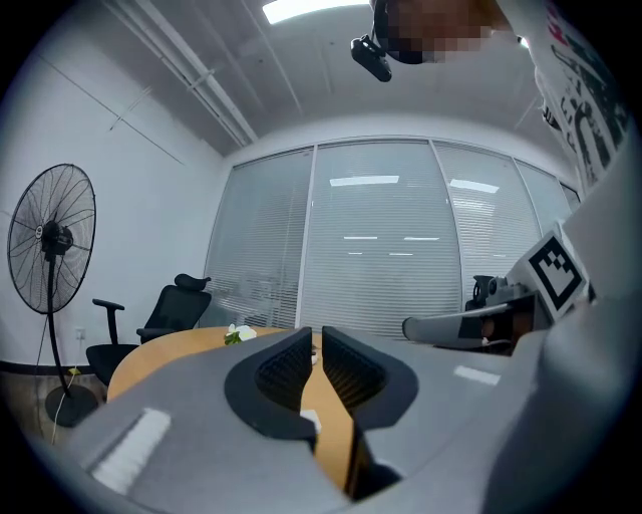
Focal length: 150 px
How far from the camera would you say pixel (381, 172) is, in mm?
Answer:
It's 1097 millimeters away.
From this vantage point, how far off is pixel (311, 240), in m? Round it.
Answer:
Roughly 1.12 meters from the viewpoint.
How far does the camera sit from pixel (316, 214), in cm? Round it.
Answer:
I'd estimate 116 centimeters.
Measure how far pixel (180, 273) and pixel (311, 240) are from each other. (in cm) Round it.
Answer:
Just about 130 centimeters.
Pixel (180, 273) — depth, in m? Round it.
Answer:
I'd say 1.15 meters.
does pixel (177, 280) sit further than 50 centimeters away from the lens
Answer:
Yes.
